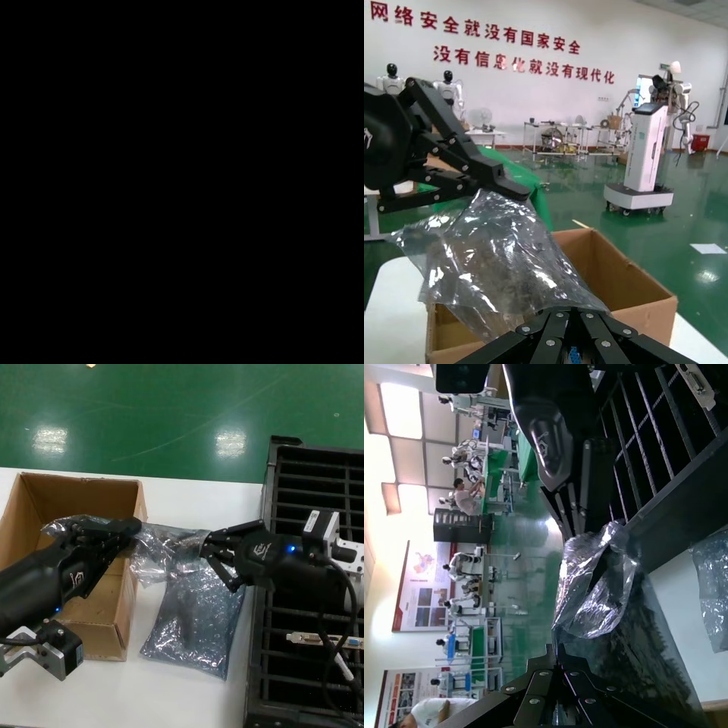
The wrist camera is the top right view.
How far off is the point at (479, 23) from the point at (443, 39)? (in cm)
About 72.8 cm
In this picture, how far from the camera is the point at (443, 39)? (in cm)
About 543.3 cm
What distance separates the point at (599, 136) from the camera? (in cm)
About 652.5 cm
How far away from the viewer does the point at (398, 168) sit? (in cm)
About 23.5 cm
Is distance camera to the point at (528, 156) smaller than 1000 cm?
Yes
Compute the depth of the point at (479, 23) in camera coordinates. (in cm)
About 554.0 cm
